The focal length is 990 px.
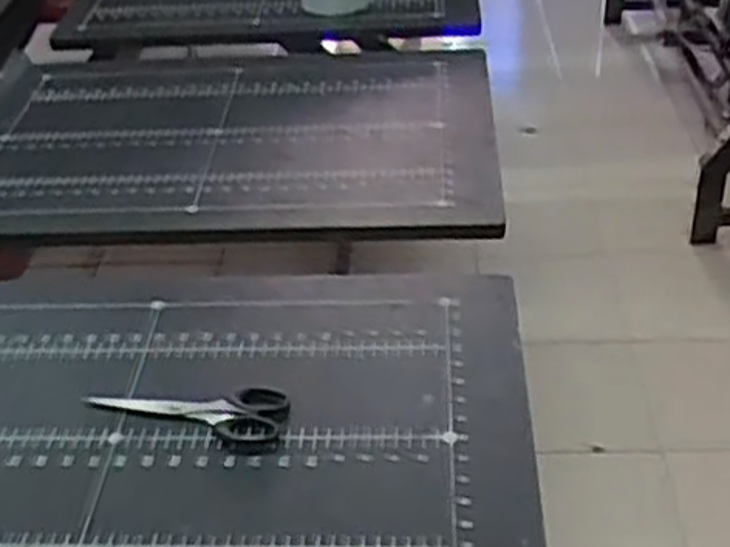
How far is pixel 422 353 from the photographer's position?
80.8 centimetres

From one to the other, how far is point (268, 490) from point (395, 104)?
23.70 inches

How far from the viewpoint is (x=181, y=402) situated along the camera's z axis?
0.77 metres

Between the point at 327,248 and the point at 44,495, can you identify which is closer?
the point at 44,495

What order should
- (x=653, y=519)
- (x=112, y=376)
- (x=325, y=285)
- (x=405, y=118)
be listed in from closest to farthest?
(x=112, y=376)
(x=325, y=285)
(x=405, y=118)
(x=653, y=519)

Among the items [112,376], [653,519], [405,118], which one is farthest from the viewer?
[653,519]

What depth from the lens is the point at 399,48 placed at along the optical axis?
1.38m

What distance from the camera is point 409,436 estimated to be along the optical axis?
2.419ft

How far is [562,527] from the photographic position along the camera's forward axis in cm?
180.0

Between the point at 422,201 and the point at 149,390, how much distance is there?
35.2 cm

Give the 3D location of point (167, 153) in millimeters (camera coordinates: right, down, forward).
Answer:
(-225, -137, 1127)

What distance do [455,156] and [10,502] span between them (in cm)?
58.1

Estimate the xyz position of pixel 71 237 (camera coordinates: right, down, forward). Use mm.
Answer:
(-303, -38, 1019)

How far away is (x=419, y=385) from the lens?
0.78 metres

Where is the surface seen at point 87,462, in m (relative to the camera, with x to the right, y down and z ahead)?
(-0.208, 0.142, 0.737)

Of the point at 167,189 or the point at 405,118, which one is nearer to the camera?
the point at 167,189

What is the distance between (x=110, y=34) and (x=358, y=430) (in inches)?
38.00

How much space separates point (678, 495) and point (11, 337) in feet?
4.44

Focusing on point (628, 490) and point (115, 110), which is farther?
point (628, 490)

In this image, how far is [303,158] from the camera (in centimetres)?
110.3

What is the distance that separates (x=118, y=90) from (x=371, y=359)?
673 mm

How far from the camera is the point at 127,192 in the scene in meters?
1.06

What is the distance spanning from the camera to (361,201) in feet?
3.31
